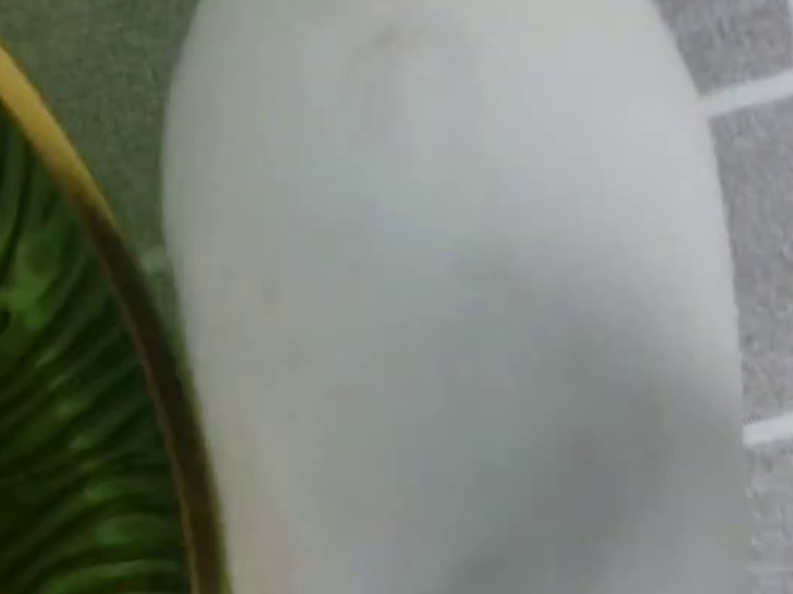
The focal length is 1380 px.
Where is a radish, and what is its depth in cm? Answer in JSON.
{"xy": [463, 292], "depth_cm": 13.2}
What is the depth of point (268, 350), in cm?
13.7
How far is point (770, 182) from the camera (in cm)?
17.3
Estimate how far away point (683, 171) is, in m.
0.14
